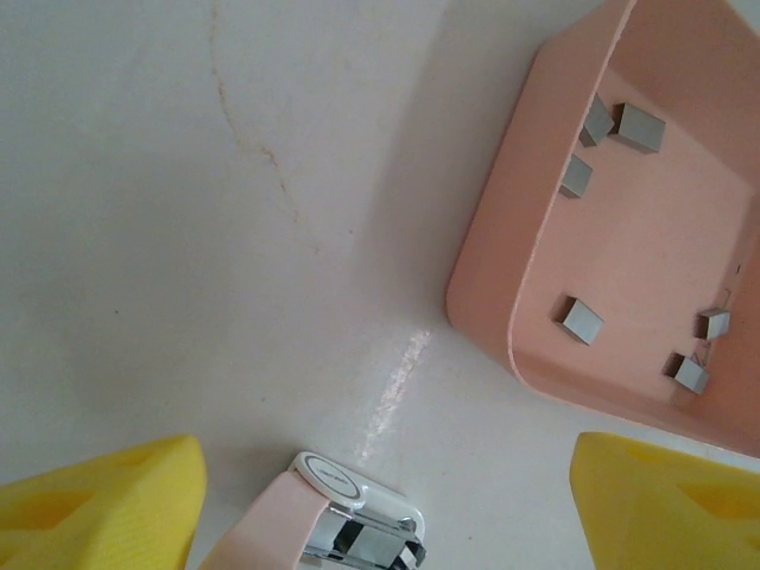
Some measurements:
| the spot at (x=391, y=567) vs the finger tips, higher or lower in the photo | Lower. |
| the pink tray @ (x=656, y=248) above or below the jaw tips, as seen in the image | Above. |
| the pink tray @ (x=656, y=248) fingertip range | 17.5cm. |
